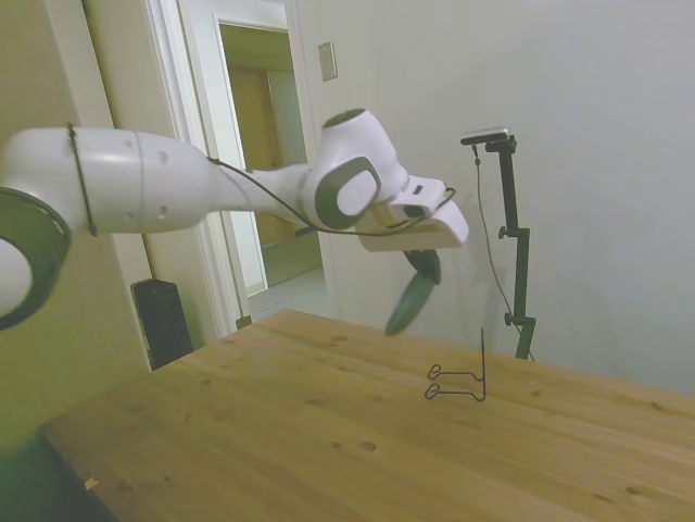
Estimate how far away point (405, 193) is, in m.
0.644
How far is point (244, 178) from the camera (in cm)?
60.9
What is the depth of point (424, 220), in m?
0.646
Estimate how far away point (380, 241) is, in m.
0.751
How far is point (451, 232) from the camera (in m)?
0.644
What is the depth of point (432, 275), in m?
0.763
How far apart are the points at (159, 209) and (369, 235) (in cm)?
39.3
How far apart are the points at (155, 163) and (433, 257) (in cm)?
47.4
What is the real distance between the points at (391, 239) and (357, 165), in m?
0.190
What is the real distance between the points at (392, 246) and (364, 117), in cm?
23.7
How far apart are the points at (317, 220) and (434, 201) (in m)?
0.176
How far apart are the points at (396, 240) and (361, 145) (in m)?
0.198
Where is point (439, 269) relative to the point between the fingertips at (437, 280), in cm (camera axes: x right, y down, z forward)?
0.0, -2.0, -1.8
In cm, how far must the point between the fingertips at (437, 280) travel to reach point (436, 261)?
4.8
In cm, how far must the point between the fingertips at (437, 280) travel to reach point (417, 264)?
5.4
